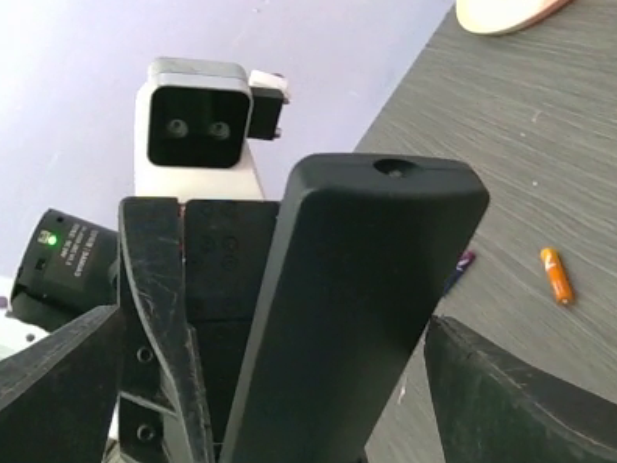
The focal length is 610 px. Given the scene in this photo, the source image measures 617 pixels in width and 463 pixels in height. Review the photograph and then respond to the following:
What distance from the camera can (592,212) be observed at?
1.349 feet

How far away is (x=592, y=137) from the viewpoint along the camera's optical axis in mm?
441

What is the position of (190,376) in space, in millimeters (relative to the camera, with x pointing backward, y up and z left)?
(-191, -46, 37)

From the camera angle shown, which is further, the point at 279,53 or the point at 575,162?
the point at 279,53

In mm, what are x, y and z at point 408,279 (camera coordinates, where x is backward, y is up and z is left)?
(-118, -9, -19)

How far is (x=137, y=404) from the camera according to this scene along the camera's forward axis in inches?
8.96

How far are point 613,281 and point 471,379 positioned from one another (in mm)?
303

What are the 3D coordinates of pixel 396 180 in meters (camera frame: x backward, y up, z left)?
(-0.107, 0.009, -0.015)

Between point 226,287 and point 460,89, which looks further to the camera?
point 460,89

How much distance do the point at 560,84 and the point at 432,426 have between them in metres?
0.28

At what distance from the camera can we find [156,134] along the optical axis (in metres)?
0.25

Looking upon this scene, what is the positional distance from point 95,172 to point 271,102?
20.04 inches

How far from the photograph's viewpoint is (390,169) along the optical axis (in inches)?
4.41

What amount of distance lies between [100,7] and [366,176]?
630mm

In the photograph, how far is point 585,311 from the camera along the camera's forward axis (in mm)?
381

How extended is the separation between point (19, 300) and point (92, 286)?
4.0cm

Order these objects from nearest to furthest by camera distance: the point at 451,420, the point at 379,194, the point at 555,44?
the point at 379,194 → the point at 451,420 → the point at 555,44

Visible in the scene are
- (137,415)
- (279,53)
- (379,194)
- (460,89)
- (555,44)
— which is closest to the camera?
(379,194)

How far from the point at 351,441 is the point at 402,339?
0.04 metres

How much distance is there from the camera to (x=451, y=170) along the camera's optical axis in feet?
0.37

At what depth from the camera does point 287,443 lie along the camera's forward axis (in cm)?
15.0

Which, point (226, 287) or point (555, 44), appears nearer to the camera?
point (226, 287)

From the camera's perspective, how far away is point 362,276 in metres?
0.12
